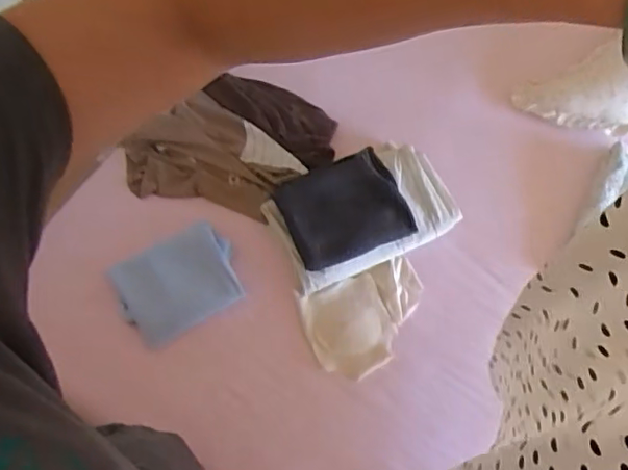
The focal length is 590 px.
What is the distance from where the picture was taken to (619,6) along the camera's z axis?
196 mm

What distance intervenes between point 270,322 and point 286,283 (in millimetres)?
76

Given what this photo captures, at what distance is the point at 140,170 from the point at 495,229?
703 mm

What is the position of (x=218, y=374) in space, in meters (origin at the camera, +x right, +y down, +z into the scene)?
(-0.161, 0.235, 0.996)

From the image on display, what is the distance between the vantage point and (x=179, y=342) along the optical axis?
3.297 feet

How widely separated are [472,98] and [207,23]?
38.96 inches

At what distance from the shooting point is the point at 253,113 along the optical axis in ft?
3.886

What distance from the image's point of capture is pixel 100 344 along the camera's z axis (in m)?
0.988

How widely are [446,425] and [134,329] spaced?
54.4 centimetres

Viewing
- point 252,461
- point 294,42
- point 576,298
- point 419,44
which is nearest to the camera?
point 294,42

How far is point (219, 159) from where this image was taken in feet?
3.739

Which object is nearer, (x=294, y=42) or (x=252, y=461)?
(x=294, y=42)

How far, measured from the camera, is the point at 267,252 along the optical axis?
1.073 metres

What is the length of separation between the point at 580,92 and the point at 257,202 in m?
0.703

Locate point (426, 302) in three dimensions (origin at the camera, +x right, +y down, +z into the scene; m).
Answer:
(0.205, 0.122, 1.079)

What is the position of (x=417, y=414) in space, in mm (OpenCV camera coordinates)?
(172, 299, 987)

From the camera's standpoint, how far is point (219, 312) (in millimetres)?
1025

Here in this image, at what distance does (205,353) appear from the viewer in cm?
100.5

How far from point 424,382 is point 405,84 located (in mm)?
587

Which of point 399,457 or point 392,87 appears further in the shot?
point 392,87

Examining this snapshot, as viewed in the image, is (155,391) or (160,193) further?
(160,193)

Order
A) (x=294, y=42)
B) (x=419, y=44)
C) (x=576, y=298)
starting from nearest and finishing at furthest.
(x=294, y=42), (x=576, y=298), (x=419, y=44)

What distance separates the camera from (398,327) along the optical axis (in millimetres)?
1043
